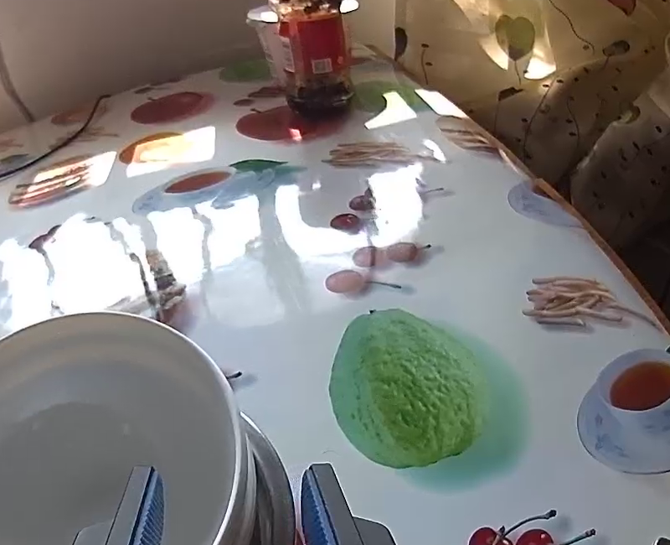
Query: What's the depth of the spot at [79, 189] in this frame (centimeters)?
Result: 40.8 centimeters.
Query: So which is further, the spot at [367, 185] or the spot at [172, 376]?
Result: The spot at [367, 185].
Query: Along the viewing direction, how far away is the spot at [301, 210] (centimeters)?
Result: 34.9 centimeters.
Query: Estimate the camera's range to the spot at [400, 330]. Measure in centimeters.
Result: 26.2 centimeters.
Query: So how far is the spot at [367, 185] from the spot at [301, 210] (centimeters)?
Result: 5.4 centimeters.
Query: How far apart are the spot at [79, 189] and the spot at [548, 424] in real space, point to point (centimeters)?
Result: 39.9 centimeters.
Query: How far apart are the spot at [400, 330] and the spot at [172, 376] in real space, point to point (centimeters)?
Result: 14.6 centimeters.
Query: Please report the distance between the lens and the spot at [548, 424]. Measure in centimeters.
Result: 21.4 centimeters.
